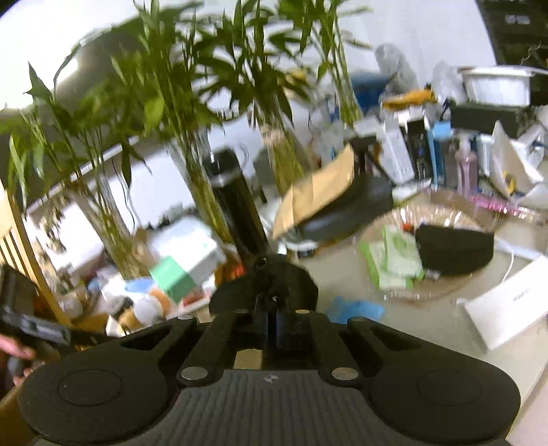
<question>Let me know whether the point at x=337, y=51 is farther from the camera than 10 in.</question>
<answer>yes</answer>
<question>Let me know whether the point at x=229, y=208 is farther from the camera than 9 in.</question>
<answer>yes</answer>
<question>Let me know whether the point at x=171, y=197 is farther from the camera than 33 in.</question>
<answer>yes</answer>
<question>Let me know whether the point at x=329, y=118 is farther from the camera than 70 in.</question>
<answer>no</answer>
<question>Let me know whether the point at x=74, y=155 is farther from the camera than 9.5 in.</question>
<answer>yes</answer>
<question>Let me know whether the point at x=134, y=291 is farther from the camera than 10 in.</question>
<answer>yes</answer>
